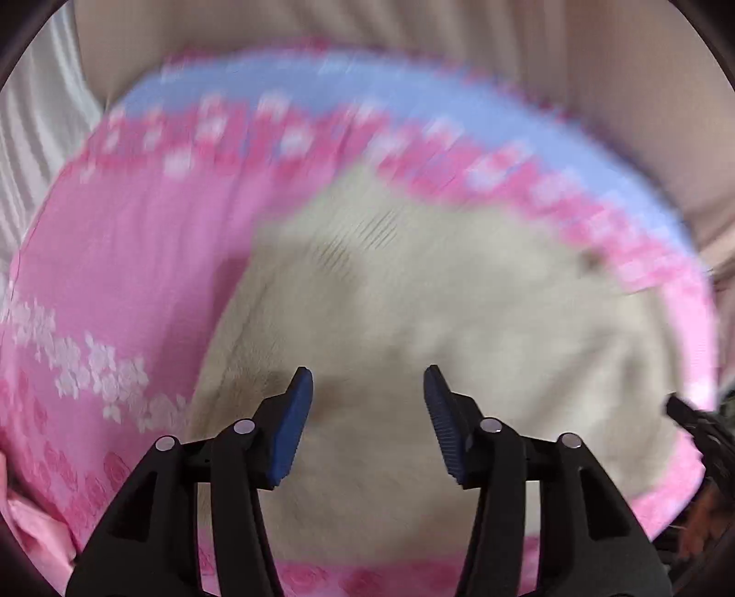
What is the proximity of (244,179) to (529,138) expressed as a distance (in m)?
0.383

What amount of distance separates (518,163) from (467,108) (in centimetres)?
11.2

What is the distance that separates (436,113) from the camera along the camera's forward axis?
28.7cm

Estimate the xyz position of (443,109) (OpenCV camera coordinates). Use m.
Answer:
(0.099, -0.251, 0.294)

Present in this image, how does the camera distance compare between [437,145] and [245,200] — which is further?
[437,145]

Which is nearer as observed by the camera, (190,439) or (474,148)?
(190,439)

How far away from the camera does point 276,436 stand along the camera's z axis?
74 millimetres

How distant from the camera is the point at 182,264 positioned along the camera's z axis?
18.4 centimetres

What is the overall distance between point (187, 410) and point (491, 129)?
1.453ft

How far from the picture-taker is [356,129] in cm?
25.5

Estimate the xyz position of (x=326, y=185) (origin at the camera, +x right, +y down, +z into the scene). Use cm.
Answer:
(-3.4, -9.9, 22.4)

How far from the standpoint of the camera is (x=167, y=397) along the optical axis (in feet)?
0.501

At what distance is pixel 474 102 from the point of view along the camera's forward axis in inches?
12.46

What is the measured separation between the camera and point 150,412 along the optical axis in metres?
0.146

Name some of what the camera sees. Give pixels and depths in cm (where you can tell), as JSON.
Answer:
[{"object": "cream knit garment", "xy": [437, 312]}, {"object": "pink flowered bedspread", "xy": [127, 257], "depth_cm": 17.7}]

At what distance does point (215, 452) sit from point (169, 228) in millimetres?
208

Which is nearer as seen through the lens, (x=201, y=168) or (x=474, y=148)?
(x=201, y=168)

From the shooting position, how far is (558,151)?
318 millimetres
